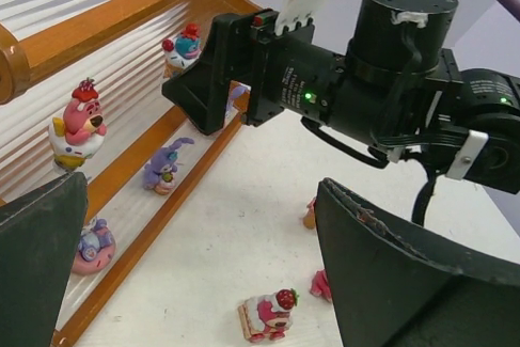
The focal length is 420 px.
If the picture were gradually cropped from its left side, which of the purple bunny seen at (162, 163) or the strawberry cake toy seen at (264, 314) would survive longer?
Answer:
the strawberry cake toy
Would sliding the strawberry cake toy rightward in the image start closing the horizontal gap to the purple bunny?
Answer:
no
